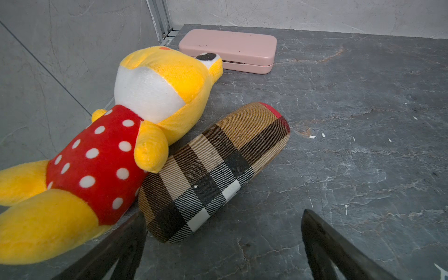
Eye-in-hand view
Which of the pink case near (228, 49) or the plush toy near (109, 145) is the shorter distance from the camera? plush toy
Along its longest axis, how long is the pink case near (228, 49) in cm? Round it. 16
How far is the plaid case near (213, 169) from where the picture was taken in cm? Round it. 13
